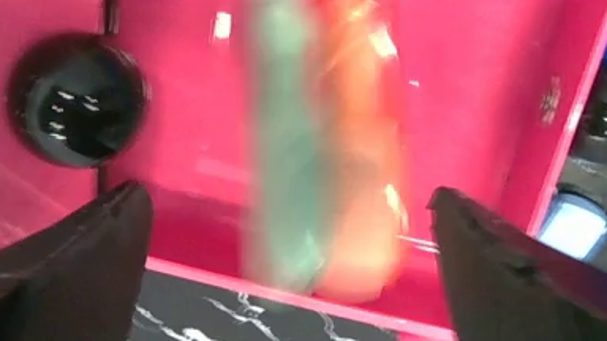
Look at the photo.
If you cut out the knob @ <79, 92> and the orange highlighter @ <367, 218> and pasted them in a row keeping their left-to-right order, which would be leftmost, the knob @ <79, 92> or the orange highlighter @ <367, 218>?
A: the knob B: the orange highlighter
A
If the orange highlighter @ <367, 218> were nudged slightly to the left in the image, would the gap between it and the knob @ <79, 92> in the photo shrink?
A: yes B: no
A
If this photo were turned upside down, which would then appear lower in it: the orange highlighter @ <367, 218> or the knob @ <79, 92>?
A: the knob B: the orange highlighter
A
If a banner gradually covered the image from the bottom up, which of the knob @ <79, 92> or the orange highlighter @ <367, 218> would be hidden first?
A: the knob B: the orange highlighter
B
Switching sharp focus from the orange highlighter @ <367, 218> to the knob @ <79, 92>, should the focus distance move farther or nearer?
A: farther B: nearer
B
